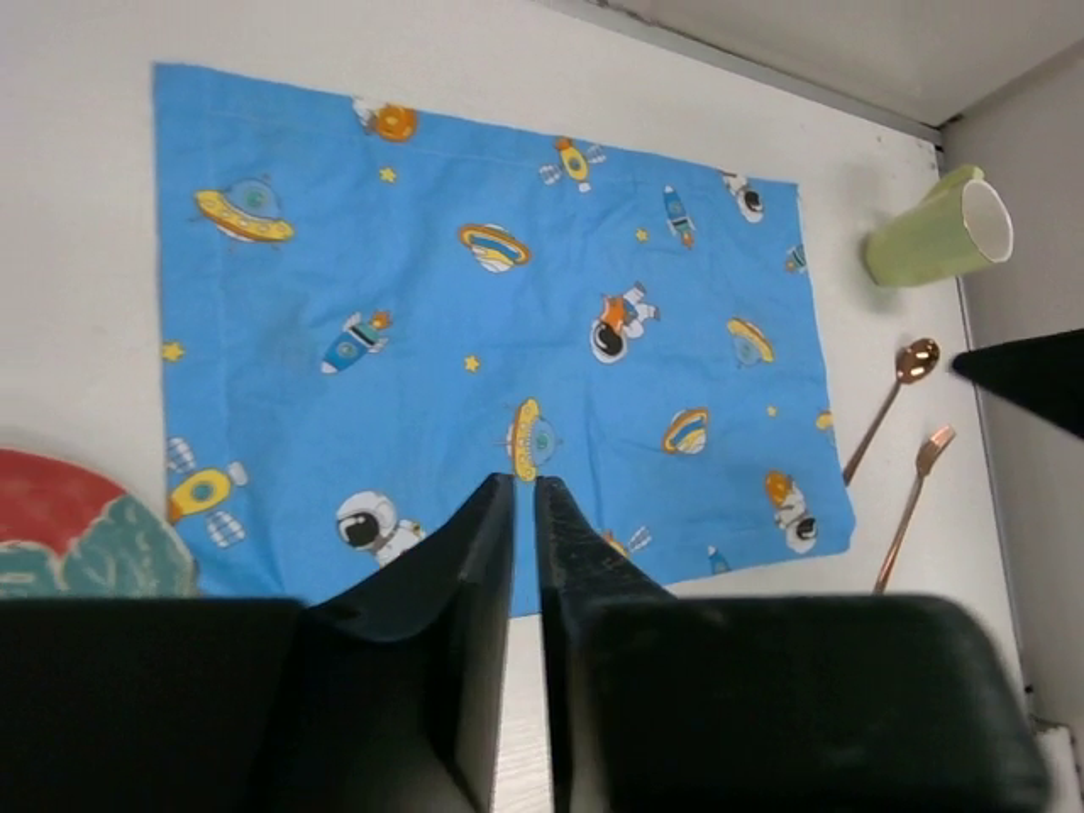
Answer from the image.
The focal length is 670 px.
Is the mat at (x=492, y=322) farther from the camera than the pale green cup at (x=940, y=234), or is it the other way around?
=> pale green cup
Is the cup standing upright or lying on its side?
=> The cup is standing upright.
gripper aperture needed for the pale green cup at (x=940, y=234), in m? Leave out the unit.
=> 0.080
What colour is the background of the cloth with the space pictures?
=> The background of the cloth is blue.
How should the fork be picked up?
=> Grip it gently around the middle of its thin handle and keep clear of the prongs.
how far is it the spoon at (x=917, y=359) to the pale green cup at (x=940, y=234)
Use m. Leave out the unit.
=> 0.137
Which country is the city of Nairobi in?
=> Kenya
